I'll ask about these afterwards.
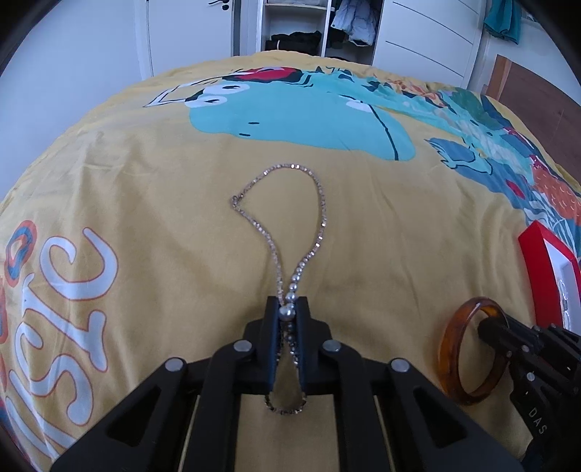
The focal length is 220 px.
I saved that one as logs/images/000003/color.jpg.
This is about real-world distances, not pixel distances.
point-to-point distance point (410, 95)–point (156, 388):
74.8 cm.
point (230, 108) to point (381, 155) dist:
21.3 cm.
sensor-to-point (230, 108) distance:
26.6 cm.
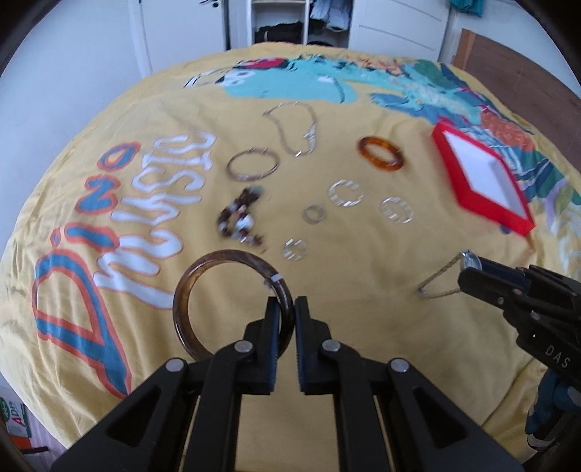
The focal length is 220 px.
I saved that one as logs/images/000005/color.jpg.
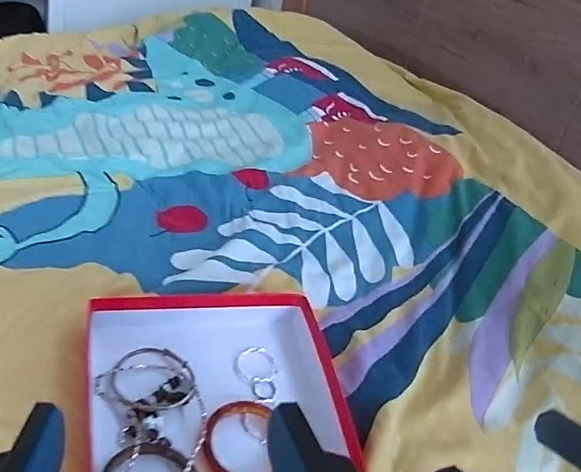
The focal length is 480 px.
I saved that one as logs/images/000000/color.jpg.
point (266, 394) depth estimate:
40.1 cm.
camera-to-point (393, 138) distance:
73.1 cm.
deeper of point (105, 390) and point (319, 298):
Point (319, 298).
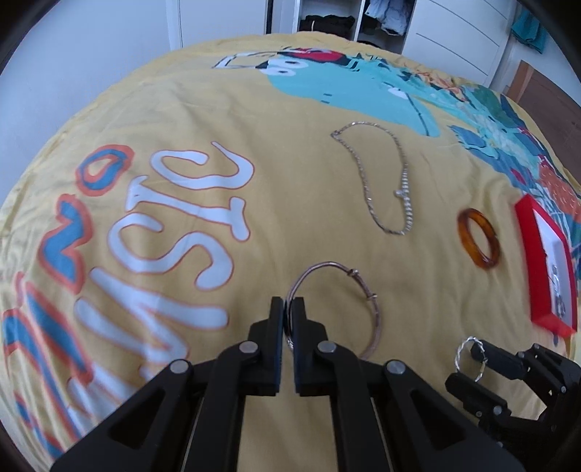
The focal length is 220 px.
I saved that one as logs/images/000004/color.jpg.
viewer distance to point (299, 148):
21.9 cm.
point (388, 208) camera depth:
18.9 cm.
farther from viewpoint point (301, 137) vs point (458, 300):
Point (301, 137).
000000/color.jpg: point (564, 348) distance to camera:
46.6 cm.
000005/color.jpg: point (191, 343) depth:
11.7 cm.
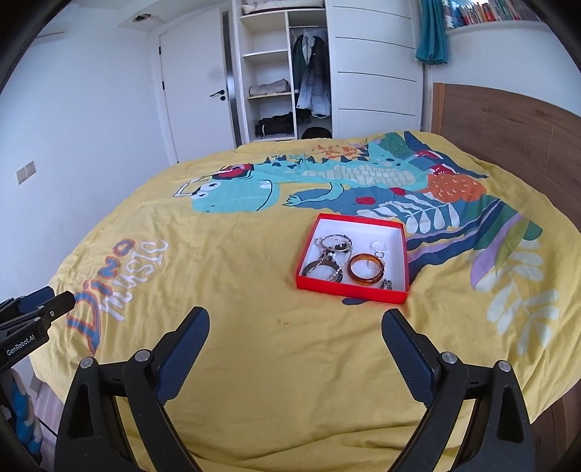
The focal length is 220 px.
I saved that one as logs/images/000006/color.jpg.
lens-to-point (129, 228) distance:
63.9 cm.
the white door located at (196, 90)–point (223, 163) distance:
137.9 cm.
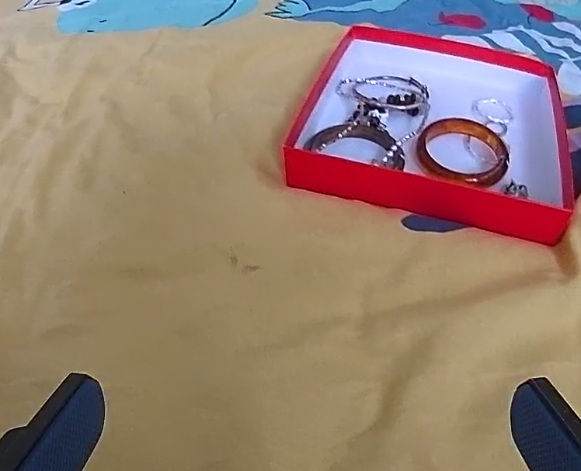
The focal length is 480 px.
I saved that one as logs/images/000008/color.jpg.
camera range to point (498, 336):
24.7 cm.
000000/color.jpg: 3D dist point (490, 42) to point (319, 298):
79.3 cm.
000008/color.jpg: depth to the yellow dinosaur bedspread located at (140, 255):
30.5 cm.
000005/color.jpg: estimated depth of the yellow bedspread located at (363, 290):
18.7 cm.
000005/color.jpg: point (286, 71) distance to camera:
51.2 cm.
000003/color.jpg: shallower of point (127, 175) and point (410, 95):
Point (127, 175).
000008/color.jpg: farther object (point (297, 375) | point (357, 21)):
Point (357, 21).
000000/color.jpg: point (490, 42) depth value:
94.1 cm.
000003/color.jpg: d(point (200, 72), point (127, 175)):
58.1 cm.
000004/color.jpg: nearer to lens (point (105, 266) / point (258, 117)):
Point (105, 266).
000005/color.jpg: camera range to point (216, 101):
38.4 cm.
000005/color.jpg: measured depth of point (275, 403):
13.3 cm.
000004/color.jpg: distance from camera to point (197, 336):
11.5 cm.
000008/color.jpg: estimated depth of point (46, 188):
36.0 cm.
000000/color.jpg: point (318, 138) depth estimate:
77.6 cm.
